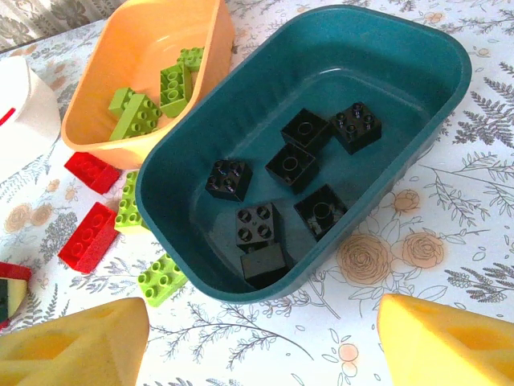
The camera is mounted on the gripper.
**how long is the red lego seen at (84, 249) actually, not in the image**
about 2.6 in

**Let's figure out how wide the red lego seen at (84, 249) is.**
about 1.5 in

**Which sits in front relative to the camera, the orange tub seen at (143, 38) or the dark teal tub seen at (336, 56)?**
the dark teal tub

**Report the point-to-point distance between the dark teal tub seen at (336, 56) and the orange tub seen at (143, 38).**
about 11.0 in

